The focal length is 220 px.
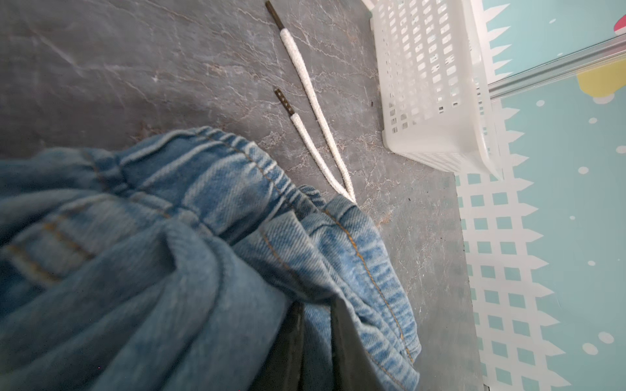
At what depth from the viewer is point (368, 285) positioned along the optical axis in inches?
4.45

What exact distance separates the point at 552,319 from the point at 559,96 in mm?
492

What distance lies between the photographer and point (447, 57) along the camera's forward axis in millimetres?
257

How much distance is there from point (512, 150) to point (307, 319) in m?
0.720

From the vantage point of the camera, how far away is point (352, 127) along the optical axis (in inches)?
10.57

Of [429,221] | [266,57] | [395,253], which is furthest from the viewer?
[429,221]

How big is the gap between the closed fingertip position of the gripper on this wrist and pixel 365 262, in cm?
3.5

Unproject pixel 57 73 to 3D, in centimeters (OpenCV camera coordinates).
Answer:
(-11.3, -4.8, 9.6)

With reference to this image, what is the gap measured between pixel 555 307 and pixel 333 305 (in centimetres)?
71.4

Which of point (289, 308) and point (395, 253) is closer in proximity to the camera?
point (289, 308)

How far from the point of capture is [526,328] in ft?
1.742

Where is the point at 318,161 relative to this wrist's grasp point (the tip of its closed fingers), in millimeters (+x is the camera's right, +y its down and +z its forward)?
(3, -77, 117)

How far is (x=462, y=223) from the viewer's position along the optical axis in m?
0.622

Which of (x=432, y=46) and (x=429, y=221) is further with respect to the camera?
(x=429, y=221)

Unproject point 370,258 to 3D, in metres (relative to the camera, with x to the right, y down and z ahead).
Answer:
(0.029, 0.033, 0.114)

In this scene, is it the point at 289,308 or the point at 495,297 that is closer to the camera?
the point at 289,308

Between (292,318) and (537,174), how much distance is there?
715 mm

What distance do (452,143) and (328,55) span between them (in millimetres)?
175

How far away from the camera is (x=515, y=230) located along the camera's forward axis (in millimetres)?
548

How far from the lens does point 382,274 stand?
11.6cm

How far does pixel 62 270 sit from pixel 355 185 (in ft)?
0.753

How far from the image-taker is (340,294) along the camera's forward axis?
0.092m

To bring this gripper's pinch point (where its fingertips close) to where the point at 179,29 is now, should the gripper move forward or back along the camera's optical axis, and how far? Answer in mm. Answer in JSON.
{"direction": "forward", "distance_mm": 42}

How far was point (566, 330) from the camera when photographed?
1.598ft

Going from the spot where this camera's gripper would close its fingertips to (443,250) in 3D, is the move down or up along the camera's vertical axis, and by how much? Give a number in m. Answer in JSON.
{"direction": "down", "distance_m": 0.068}

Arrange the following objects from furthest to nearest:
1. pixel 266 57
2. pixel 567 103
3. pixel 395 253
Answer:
pixel 567 103
pixel 395 253
pixel 266 57

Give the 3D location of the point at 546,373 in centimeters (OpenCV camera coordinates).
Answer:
(53.0, 39.4, 50.1)
